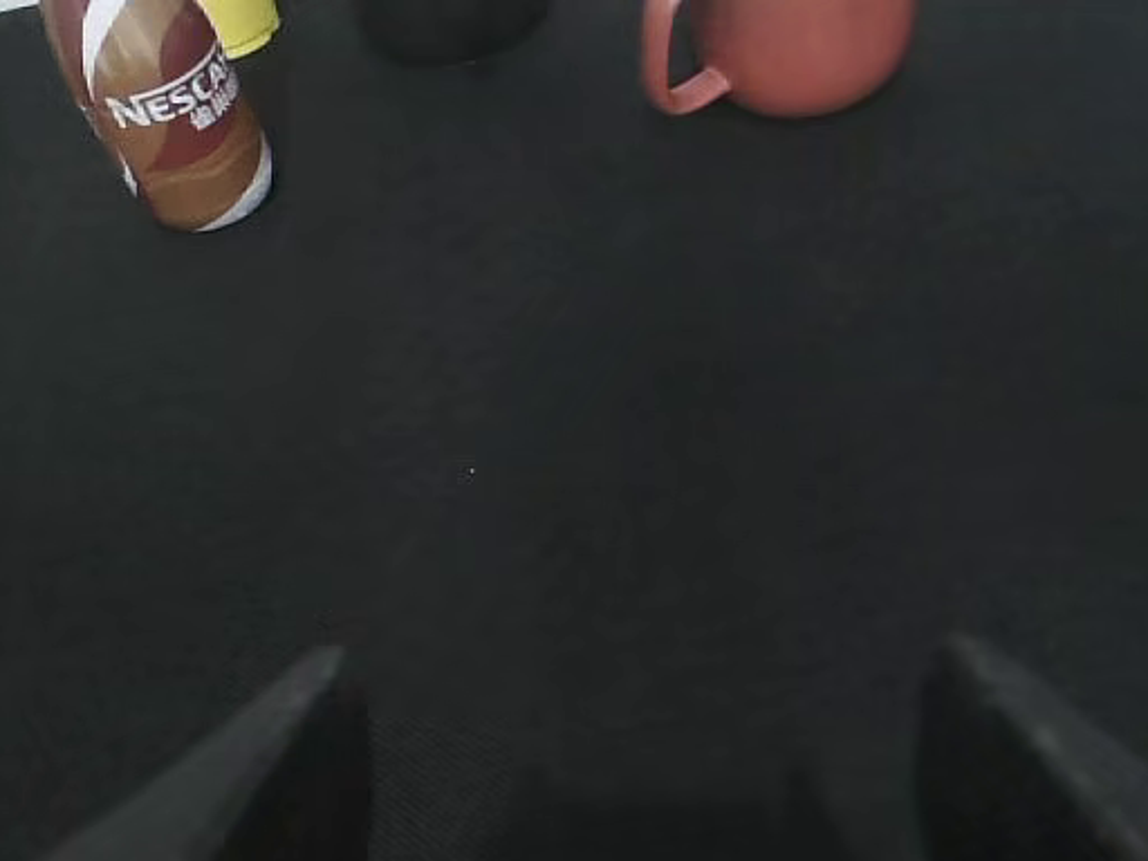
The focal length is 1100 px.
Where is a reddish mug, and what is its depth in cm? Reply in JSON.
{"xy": [781, 43], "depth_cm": 32.3}
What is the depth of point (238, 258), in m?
0.344
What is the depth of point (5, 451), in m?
0.302
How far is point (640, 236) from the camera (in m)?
0.328
